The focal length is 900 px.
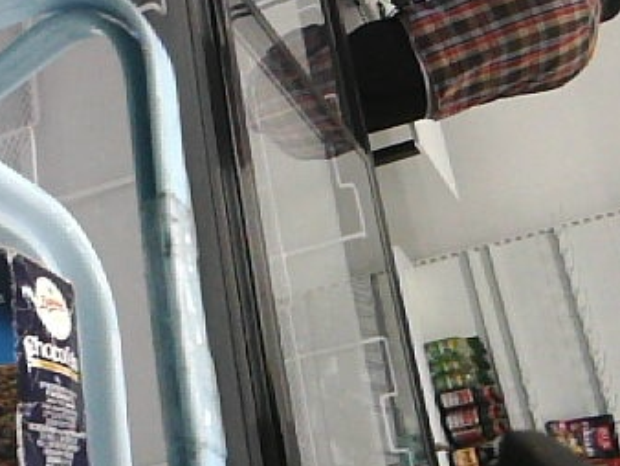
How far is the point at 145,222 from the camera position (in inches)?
7.49

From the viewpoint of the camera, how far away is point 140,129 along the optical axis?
0.204 meters

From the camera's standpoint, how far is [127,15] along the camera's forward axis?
0.705ft

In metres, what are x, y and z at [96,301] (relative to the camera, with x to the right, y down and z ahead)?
(-0.085, 0.028, 0.356)

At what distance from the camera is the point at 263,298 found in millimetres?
1025

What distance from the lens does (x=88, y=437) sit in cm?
32.8

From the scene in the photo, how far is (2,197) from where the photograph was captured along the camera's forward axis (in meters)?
0.322

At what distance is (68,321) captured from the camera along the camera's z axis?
1.030 feet

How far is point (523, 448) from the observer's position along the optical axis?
0.108 m

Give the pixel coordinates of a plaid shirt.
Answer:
[499,26]

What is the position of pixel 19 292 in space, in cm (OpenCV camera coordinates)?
(-9.7, 2.0, 29.5)
